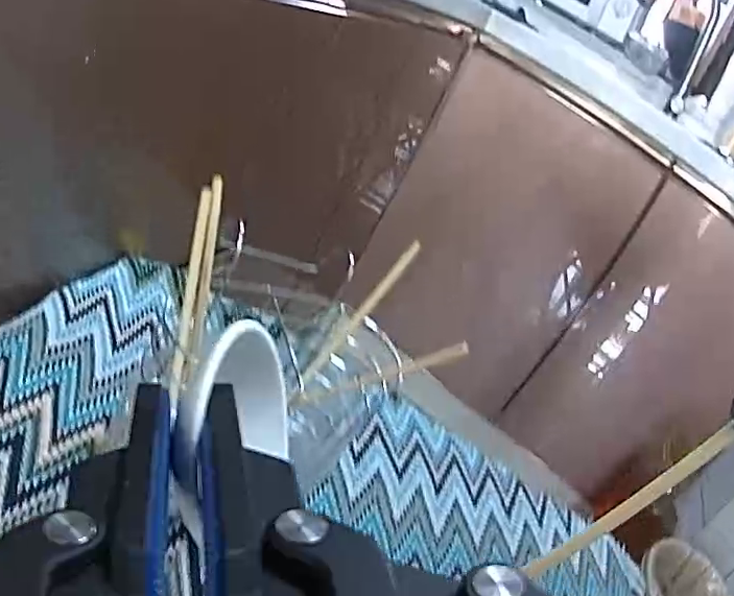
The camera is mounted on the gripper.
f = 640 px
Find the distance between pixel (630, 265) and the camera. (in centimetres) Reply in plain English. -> The depth of pixel (630, 265) is 116.0 centimetres.
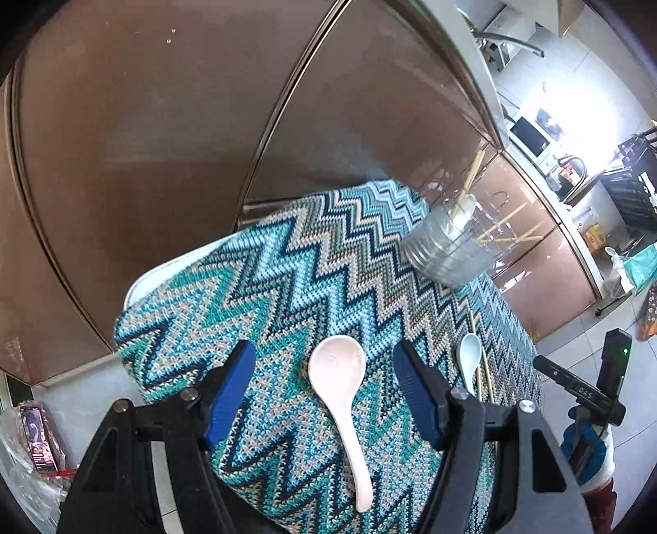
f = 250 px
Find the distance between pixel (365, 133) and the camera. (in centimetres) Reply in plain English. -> The depth of pixel (365, 133) is 32.5 centimetres.
